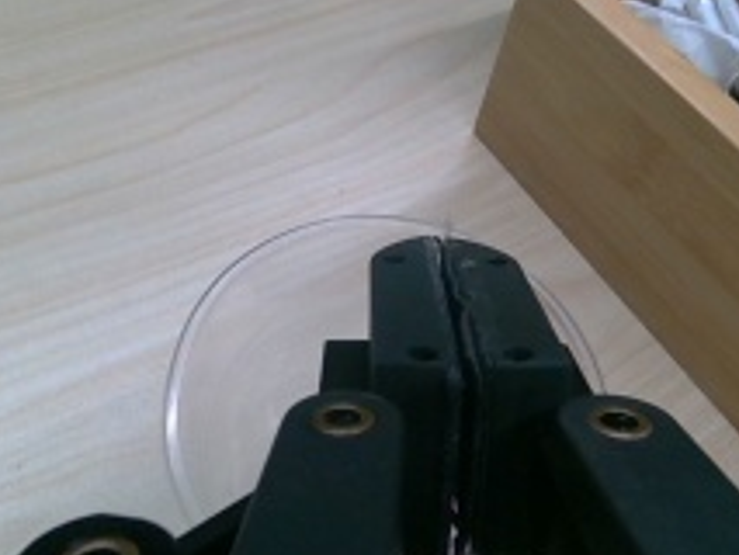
Of point (425, 95) and the box wall @ (681, 199), which one is farther from the camera? -> point (425, 95)
Of point (116, 341) and point (574, 227), which one is farther from the camera? -> point (574, 227)
Of point (674, 84) and point (303, 313), which one is farther from the camera? -> point (303, 313)
Of point (525, 431) and point (29, 157), which one is farther from the camera? -> point (29, 157)
Please give distance of point (574, 227) from the box wall @ (681, 199). Report lengths in cm. Just the number. -> 4.8
Kindly provide the distance between point (29, 157) and point (116, 341). Report lengths in cm. Just the number. -> 8.1
